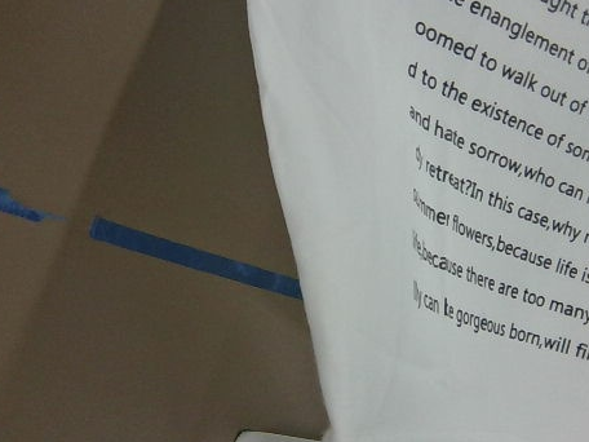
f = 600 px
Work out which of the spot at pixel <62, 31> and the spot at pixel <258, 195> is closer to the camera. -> the spot at pixel <62, 31>
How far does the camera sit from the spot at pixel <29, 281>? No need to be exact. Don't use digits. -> twenty-seven centimetres
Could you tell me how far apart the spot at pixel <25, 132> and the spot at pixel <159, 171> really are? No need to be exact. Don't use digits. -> six centimetres
